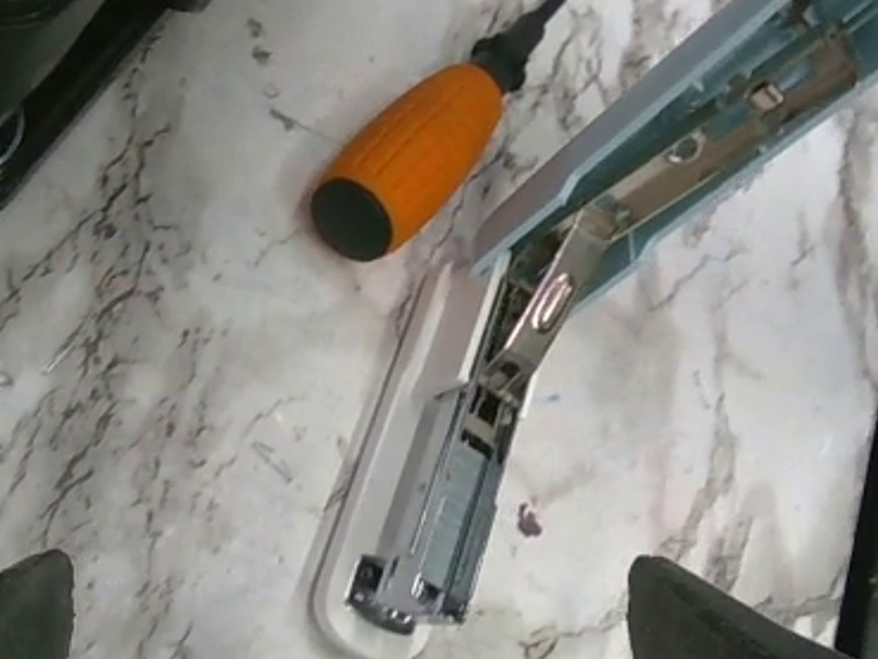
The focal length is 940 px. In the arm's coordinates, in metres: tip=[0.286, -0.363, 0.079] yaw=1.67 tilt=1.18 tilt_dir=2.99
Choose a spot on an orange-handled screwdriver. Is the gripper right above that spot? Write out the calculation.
Orange-handled screwdriver: pixel (412, 158)
Going straight down, the gripper lands at: (205, 606)
Error right in the image ≈ 0.033 m
Error up in the image ≈ 0.102 m
Image right, in the arm's axes = (cos(yaw), sin(yaw)) = (cos(1.67), sin(1.67)) = (-0.099, 0.995)
Image up, in the arm's axes = (-sin(yaw), cos(yaw)) = (-0.995, -0.099)
Move = error right · image right + error up · image up = 0.033 · (-0.099, 0.995) + 0.102 · (-0.995, -0.099) = (-0.105, 0.023) m
Goal = tip + move = (0.286, -0.363) + (-0.105, 0.023) = (0.181, -0.340) m
Distance to move = √((-0.105)² + 0.023²) = 0.107 m
Lined up (within 0.02 m)? 0.107 ≥ 0.02, so no
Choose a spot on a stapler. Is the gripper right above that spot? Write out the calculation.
Stapler: pixel (814, 32)
Going straight down, the gripper lands at: (205, 606)
Error right in the image ≈ 0.077 m
Error up in the image ≈ 0.105 m
Image right, in the arm's axes = (cos(yaw), sin(yaw)) = (cos(1.67), sin(1.67)) = (-0.099, 0.995)
Image up, in the arm's axes = (-sin(yaw), cos(yaw)) = (-0.995, -0.099)
Move = error right · image right + error up · image up = 0.077 · (-0.099, 0.995) + 0.105 · (-0.995, -0.099) = (-0.112, 0.066) m
Goal = tip + move = (0.286, -0.363) + (-0.112, 0.066) = (0.174, -0.297) m
Distance to move = √((-0.112)² + 0.066²) = 0.130 m
Lined up (within 0.02 m)? 0.130 ≥ 0.02, so no
